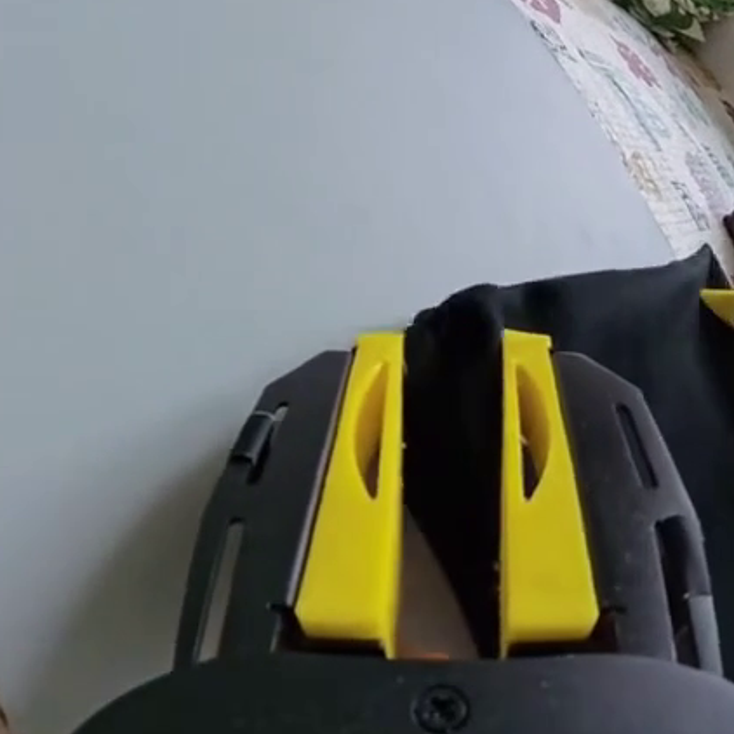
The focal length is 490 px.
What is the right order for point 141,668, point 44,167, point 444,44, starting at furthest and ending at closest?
1. point 444,44
2. point 44,167
3. point 141,668

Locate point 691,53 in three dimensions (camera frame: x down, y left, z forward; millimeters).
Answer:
(-1263, -1265, 1409)

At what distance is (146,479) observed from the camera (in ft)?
0.60

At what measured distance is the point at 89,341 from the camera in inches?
7.54

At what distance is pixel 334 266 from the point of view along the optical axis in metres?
0.26

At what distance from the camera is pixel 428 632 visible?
20.2cm

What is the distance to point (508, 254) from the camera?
1.046 ft

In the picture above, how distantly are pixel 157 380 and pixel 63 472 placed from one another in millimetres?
54

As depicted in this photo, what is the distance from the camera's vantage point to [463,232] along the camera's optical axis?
307 mm

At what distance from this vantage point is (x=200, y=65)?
26.9 cm

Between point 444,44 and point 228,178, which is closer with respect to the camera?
point 228,178

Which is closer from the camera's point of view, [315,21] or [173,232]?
[173,232]

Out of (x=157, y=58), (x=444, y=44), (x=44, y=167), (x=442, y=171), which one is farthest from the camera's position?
(x=444, y=44)

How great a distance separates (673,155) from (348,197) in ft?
2.32

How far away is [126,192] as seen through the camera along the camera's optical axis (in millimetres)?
221

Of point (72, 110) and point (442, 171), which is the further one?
point (442, 171)

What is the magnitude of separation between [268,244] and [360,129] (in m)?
0.12

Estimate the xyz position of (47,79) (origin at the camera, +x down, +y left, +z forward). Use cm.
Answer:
(-15.5, 19.0, 21.9)

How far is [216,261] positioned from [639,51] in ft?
4.20

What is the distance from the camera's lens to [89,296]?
0.20 m

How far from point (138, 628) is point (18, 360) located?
0.11m

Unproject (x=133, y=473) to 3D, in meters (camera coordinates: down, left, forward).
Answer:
(0.042, 0.092, 0.181)

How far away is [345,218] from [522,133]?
23.4 cm
